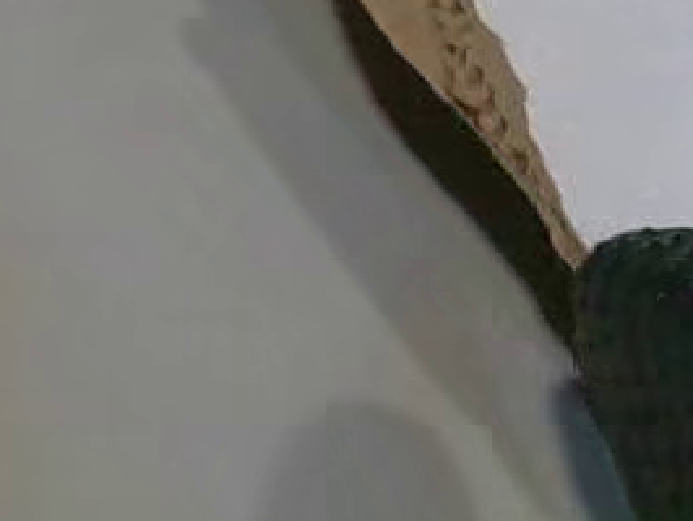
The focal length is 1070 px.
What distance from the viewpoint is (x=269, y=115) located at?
0.14 meters

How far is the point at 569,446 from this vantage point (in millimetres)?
122

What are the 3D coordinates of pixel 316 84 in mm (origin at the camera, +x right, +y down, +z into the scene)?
(-5, -25, 153)

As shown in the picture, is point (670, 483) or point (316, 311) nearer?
point (670, 483)

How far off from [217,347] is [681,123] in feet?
0.21

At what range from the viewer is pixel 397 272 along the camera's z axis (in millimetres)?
132

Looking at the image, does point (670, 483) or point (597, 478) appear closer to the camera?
point (670, 483)

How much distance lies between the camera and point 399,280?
0.431 ft

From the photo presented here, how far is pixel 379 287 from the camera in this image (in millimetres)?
129

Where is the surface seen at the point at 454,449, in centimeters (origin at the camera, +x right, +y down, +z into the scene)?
(1.1, 2.0, 11.7)

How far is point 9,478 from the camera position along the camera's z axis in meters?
0.10

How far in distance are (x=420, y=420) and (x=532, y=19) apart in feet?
0.18

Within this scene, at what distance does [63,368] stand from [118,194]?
25 mm

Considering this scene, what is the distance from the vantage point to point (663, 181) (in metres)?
0.13

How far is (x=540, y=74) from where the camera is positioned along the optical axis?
134 mm

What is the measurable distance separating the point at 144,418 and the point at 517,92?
0.193 ft

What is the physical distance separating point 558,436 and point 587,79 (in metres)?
0.04

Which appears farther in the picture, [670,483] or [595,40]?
[595,40]

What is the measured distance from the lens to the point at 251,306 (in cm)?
12.0

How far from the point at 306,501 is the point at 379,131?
6.1 cm

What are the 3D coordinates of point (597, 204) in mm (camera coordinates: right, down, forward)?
(27, -6, 123)
